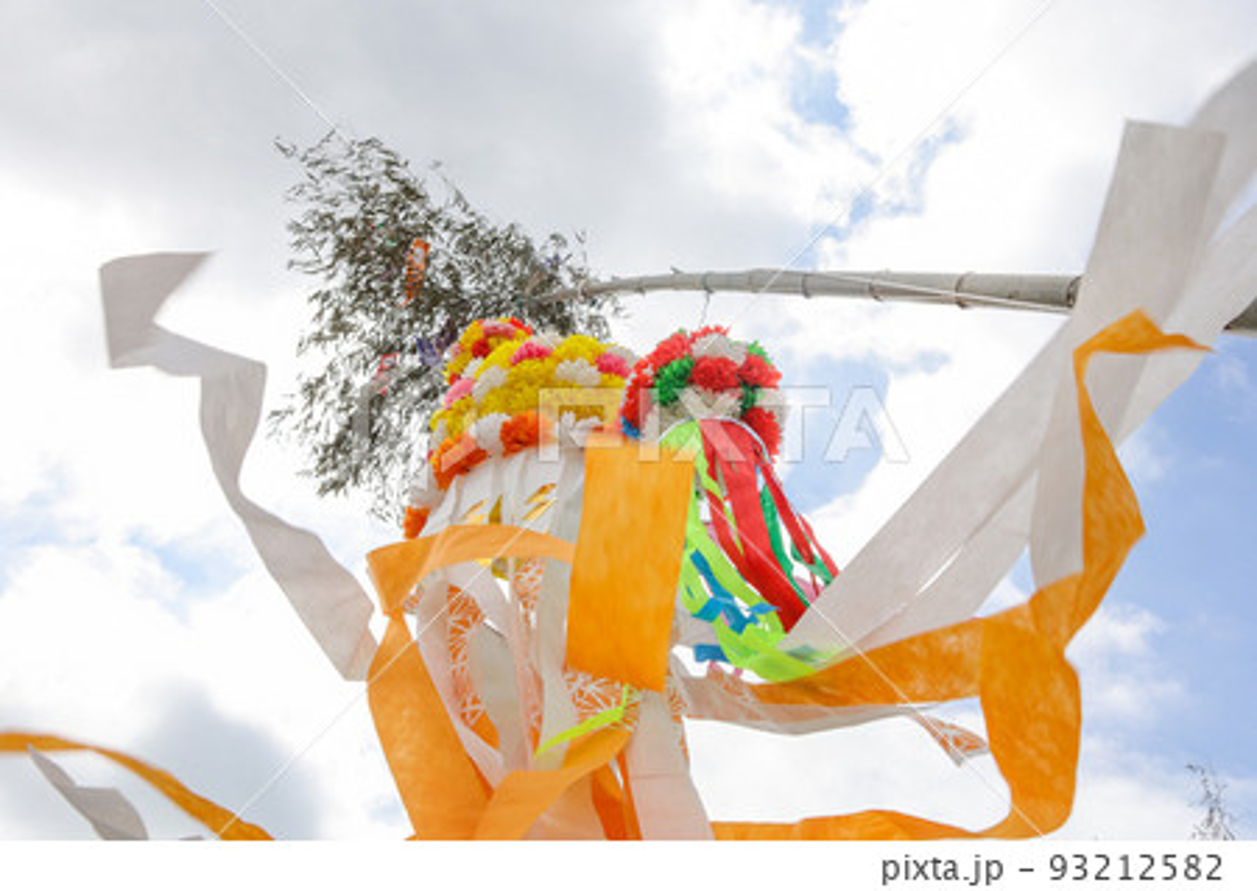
Does the orange fabric ribbon at pixel (1004, 654) lie beyond 5.3 meters of the camera? (yes/no)
no
camera to the spot at (847, 618) distance pls
(Unit: metres) Roughly is fine. Just the number.
3.7
The spot at (596, 694) is how far from the camera? (Unit: metres) Roughly is fine. Just the number.
3.8
i need the depth for the spot at (959, 615)
(Unit: metres) Roughly is fine. Just the number.
3.6
Measure the straight-line distance from the orange fabric ribbon at pixel (1004, 654) to the spot at (998, 479). (Unit: metres) Roughly is fine. Just the number.
0.4
